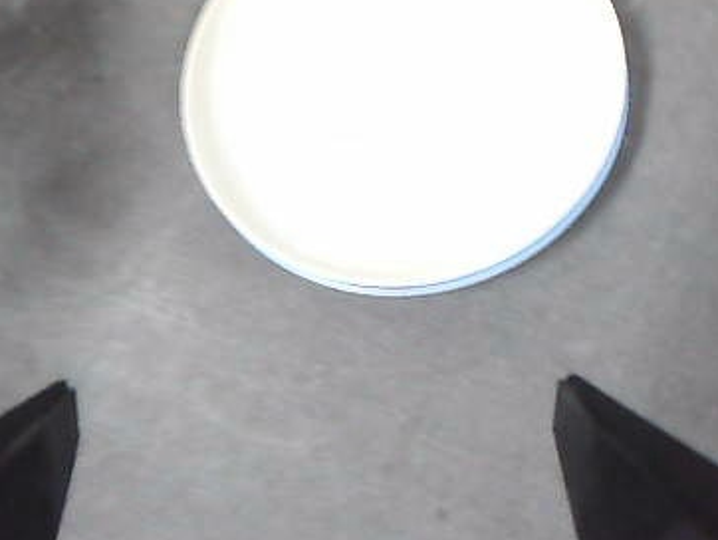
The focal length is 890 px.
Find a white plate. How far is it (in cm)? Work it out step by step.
Position in the image: (403, 86)
Endpoints: (186, 145), (623, 36)
Size in pixels = √((623 − 186)² + (145 − 36)²) = 450 px
True size ≈ 20.9 cm
Depth = focal length × true size ÷ size in pixels = 890 × 20.9 ÷ 450 = 41.3 cm
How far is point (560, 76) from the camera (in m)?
0.419
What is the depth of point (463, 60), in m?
0.435
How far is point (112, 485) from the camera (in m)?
0.395
